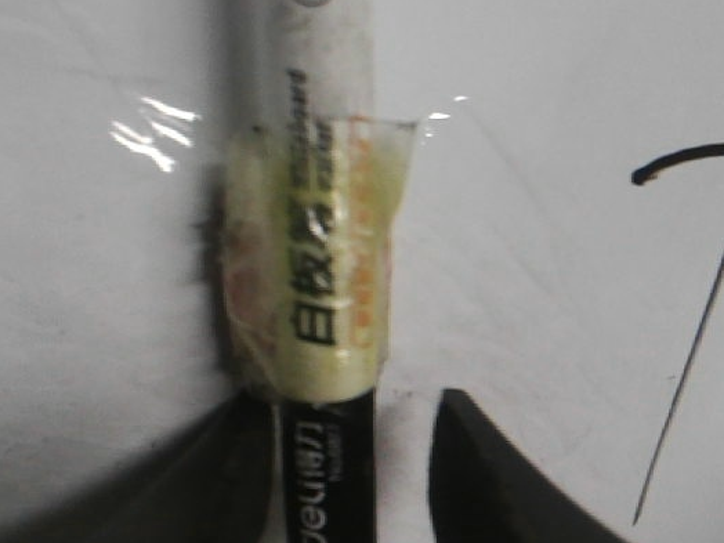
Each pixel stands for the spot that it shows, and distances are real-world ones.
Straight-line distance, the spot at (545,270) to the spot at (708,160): 0.041m.
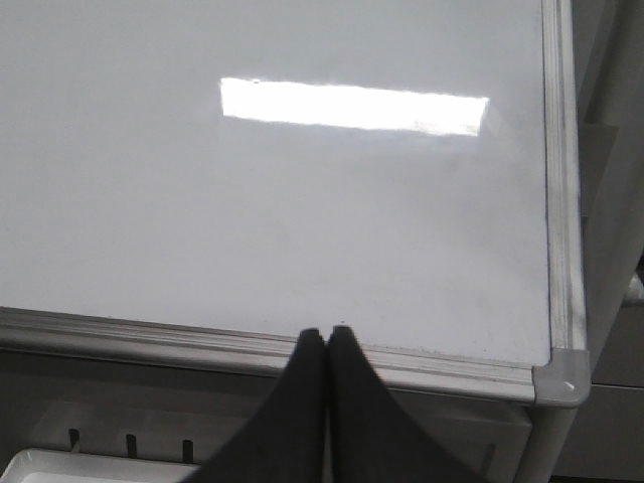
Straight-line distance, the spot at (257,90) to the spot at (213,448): 0.252m.
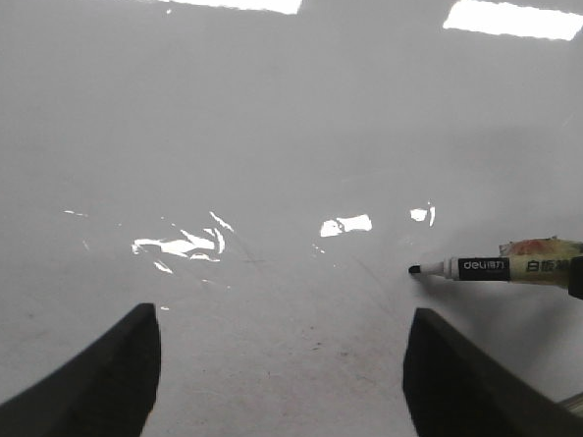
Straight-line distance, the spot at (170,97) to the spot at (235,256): 0.086m.
